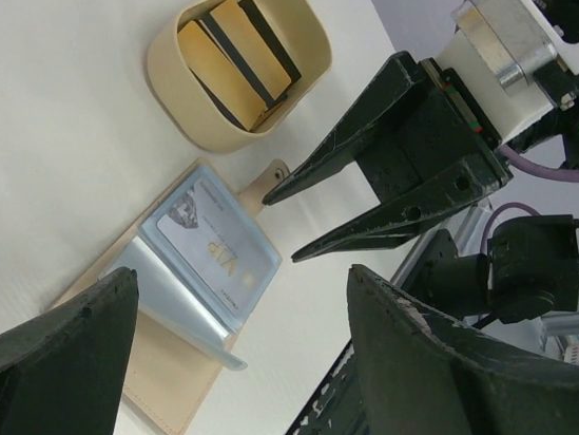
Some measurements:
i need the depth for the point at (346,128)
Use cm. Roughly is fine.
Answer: 27 cm
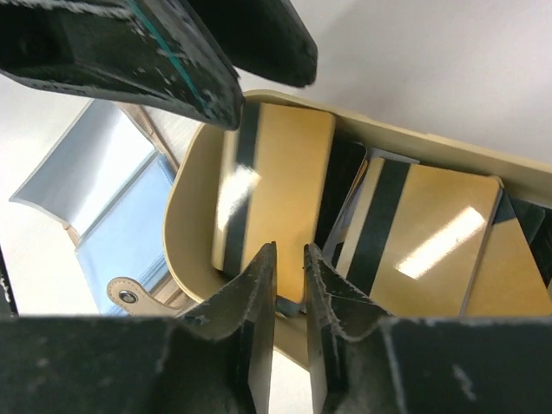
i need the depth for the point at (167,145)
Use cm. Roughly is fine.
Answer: 26 cm
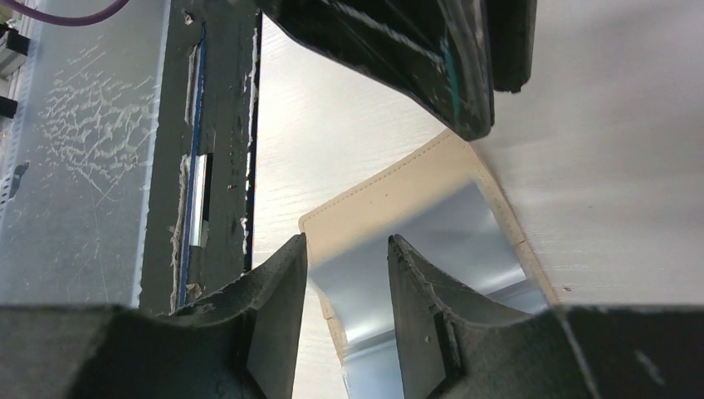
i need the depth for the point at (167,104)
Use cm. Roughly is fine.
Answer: 31 cm
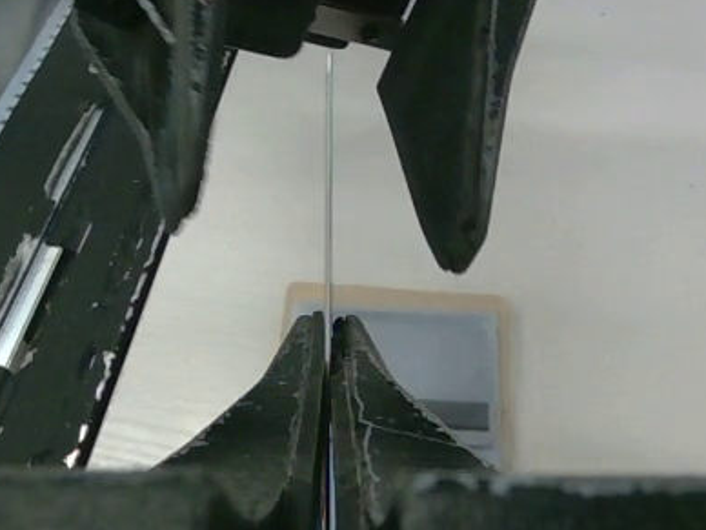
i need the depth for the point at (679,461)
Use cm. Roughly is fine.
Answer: 34 cm
